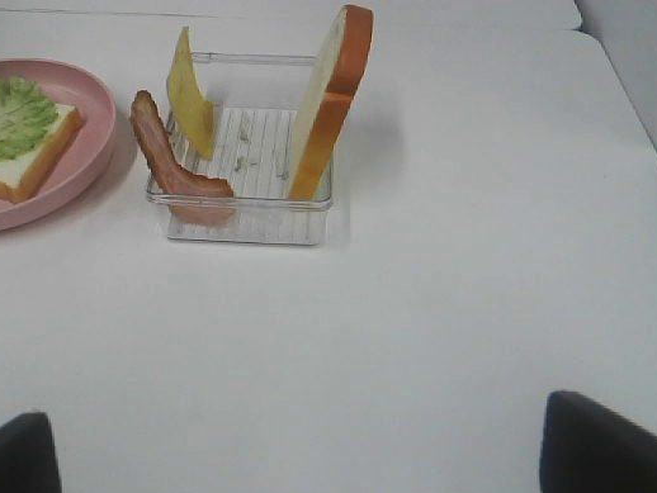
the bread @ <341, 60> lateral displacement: Right by 4.2 cm
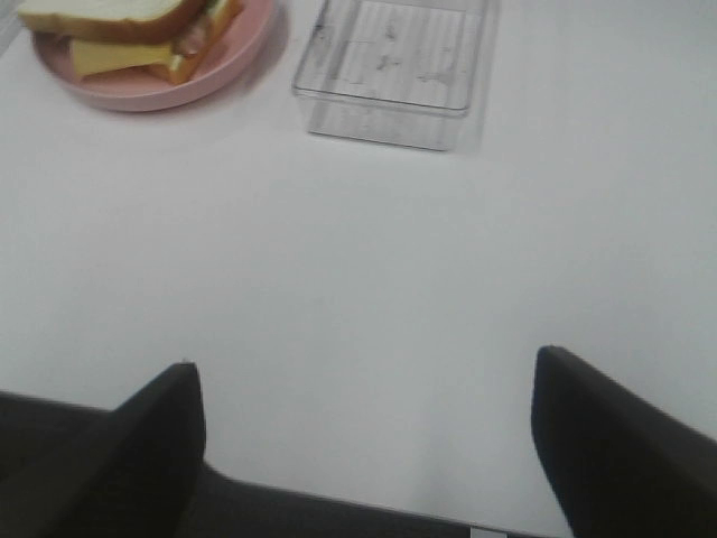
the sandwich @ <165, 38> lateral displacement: Left by 14.8 cm
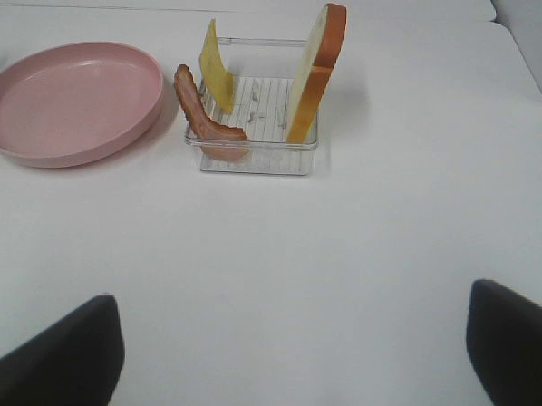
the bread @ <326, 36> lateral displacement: Right by 4.3 cm
